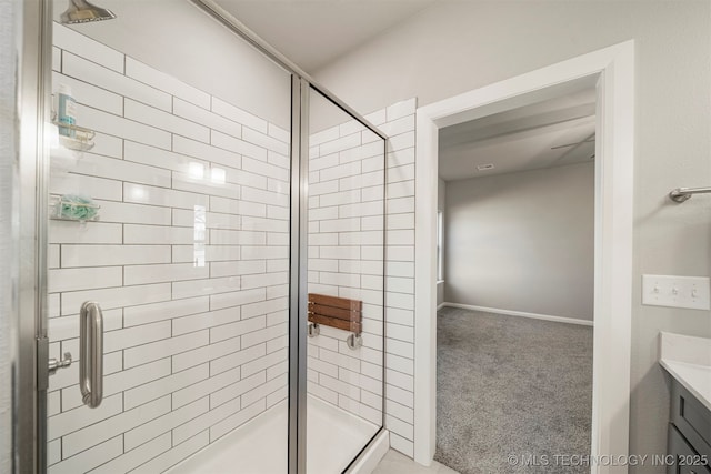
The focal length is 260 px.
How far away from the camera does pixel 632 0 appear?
3.62 ft

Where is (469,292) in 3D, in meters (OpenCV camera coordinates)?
(2.37, 1.16, 5.49)

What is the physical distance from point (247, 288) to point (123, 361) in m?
0.64

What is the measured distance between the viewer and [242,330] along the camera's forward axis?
1.66m

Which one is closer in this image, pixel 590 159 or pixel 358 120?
pixel 358 120

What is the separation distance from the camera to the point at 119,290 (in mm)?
1132

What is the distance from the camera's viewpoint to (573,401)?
7.20 feet

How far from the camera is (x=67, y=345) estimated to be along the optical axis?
2.95 feet

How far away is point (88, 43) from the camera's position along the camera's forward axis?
1.04 metres

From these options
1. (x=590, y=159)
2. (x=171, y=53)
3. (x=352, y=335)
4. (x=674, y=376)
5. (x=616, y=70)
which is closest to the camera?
(x=674, y=376)

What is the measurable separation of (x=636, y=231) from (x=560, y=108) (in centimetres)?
208

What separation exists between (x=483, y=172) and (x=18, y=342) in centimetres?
561

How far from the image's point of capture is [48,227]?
61 cm

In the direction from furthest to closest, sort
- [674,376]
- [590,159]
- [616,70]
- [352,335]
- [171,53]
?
[590,159] > [352,335] > [171,53] > [616,70] > [674,376]

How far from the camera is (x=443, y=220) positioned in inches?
228

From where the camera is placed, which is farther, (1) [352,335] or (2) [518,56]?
(1) [352,335]

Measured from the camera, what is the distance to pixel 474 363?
2.91 m

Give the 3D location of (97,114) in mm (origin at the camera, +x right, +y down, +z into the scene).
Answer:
(-1030, -488, 1053)

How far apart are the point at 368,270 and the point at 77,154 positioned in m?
1.49

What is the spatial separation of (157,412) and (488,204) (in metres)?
5.57

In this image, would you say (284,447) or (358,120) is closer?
(284,447)

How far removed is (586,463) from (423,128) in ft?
7.35

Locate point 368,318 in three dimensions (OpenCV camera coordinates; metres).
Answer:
(0.09, 0.55, 1.79)
